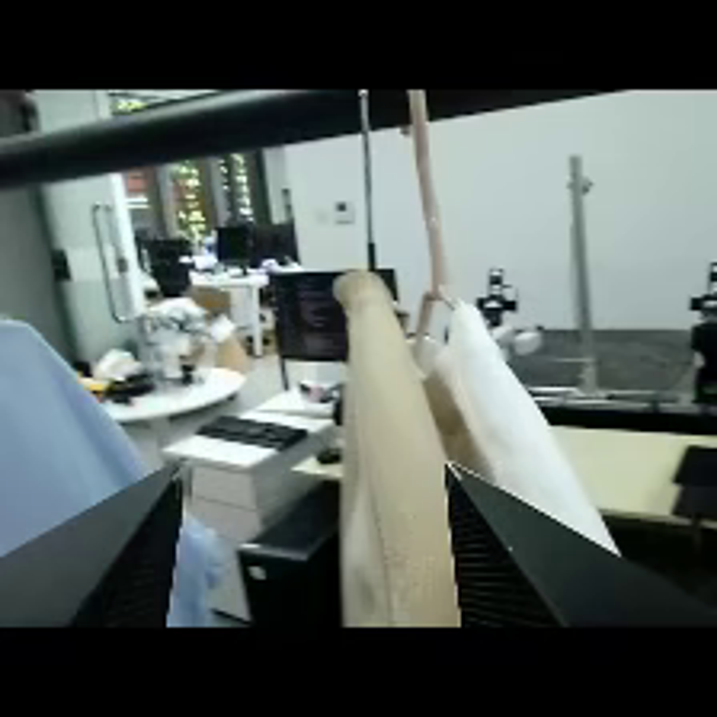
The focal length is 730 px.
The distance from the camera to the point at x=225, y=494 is 304.3 cm.
